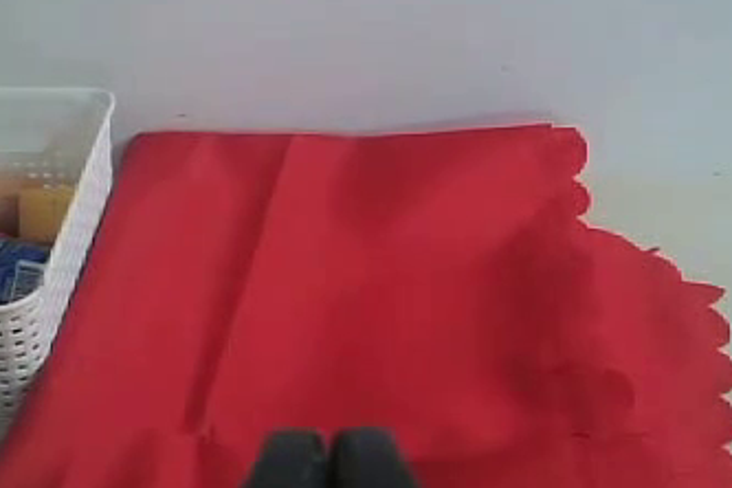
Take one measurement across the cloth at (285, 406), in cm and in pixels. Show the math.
Actual size ≈ 32.5 cm
Edges: (39, 382), (726, 451)
Apparent size = √((726 - 39)² + (451 - 382)²) = 690 px
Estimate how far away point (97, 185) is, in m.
0.619
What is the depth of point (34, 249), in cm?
56.7
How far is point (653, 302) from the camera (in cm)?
60.7
